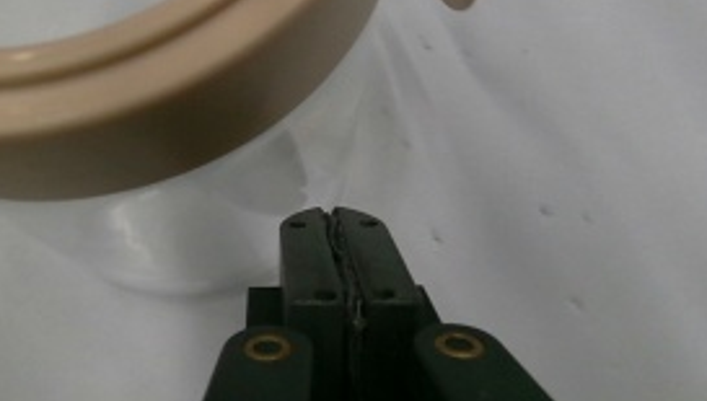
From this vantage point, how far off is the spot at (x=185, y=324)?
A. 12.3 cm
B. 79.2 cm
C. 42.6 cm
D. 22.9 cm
A
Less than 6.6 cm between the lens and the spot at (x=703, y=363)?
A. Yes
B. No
B
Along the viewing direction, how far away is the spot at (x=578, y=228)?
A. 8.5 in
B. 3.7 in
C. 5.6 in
C
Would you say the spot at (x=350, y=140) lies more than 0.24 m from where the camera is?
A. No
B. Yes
A
